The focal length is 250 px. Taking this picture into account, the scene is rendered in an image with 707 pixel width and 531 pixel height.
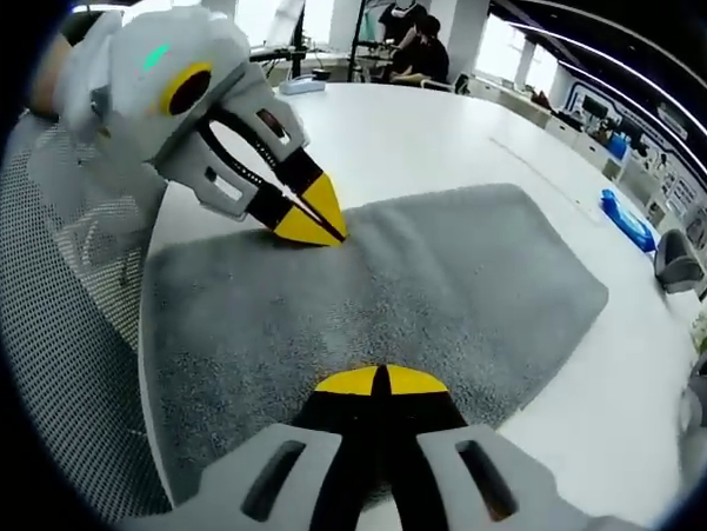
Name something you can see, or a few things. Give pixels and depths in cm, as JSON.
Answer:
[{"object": "towel", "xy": [431, 287], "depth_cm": 16.0}]

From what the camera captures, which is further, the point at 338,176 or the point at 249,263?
the point at 338,176

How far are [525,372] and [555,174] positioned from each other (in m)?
0.452

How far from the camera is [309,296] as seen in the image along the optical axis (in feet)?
0.497

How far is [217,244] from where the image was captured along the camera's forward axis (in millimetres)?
174

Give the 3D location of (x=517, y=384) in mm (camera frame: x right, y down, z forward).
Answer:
(98, 75, 115)

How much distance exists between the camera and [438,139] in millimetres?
346

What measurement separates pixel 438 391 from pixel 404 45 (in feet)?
7.718

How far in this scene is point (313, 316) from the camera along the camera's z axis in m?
0.143

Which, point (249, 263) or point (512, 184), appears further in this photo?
point (512, 184)

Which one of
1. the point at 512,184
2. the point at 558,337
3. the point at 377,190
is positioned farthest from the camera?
the point at 512,184

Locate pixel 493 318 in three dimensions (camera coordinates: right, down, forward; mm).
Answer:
(93, 37, 145)

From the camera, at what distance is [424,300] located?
15.3cm

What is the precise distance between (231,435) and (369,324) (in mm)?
102

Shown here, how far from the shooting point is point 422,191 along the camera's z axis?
9.34 inches

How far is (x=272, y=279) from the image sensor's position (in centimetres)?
15.7

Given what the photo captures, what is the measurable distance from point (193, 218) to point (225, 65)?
15.8 centimetres

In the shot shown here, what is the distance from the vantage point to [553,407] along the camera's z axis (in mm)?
103
